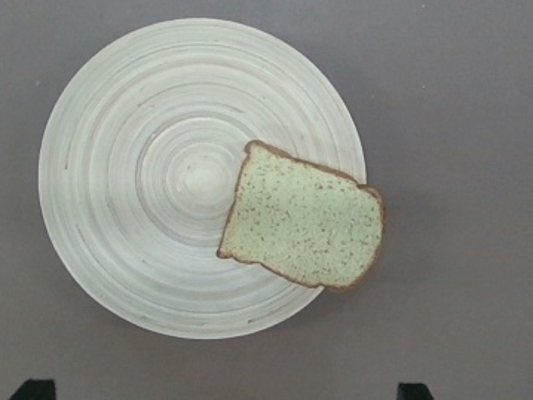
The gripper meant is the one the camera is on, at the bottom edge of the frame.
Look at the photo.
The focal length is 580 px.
The gap from the gripper tips to the bread at (302, 220) is around thirty-seven centimetres.
The left-right offset of the plate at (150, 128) with respect to the end effector is ten centimetres left.
In the tool frame, the plate's up/down displacement from the approach line is seven centimetres up.
Measured along the approach axis, the fingertips are short of the plate by thirty-nine centimetres.
